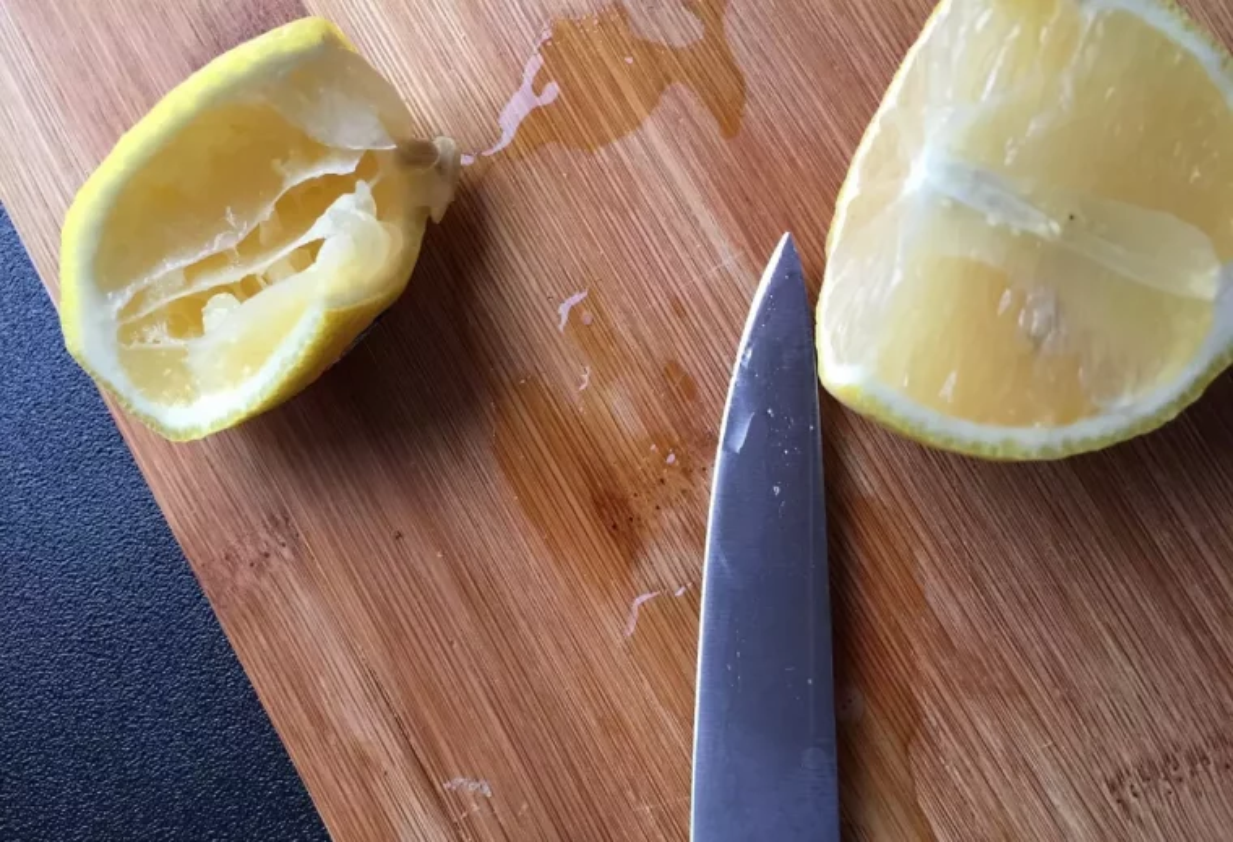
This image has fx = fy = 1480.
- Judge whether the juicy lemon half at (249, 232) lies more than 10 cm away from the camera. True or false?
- true
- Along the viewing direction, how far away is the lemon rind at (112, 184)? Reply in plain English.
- That's 23.7 cm.
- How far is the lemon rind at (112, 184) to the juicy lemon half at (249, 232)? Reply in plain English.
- About 2.3 cm.
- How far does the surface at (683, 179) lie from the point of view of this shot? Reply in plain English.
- Looks like 25.1 cm.
